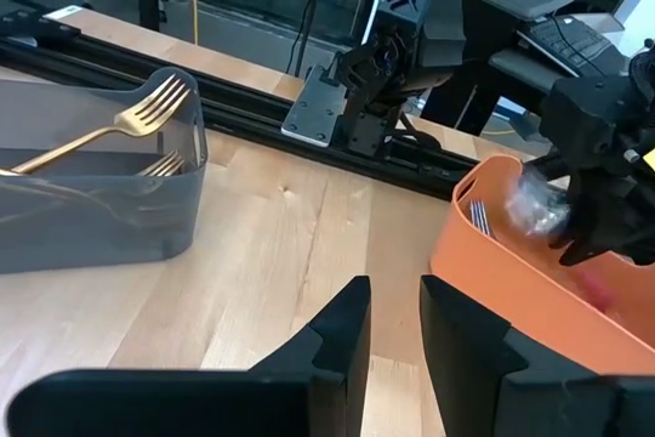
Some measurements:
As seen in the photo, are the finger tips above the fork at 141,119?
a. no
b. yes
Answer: a
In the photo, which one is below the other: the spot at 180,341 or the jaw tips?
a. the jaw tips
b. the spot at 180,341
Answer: b
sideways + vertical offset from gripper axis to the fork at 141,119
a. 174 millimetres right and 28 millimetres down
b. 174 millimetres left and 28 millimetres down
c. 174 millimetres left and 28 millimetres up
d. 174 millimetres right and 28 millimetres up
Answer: c
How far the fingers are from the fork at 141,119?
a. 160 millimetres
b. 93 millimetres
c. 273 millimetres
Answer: c
